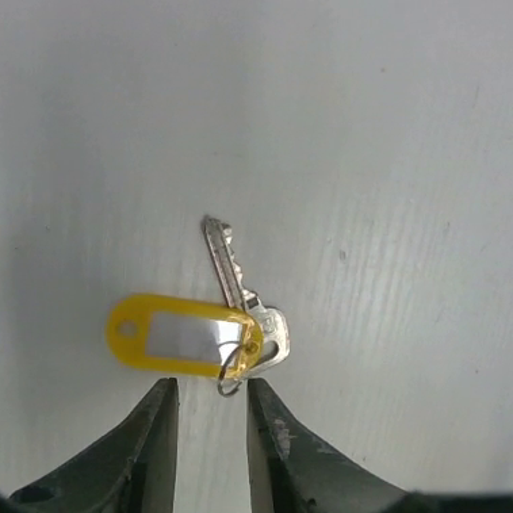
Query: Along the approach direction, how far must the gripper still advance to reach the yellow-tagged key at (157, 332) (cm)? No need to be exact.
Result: 2 cm
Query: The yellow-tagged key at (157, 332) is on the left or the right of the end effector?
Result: Left
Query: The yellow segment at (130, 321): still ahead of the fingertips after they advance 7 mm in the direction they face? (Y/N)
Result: Y
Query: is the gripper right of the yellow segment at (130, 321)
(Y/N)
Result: Y
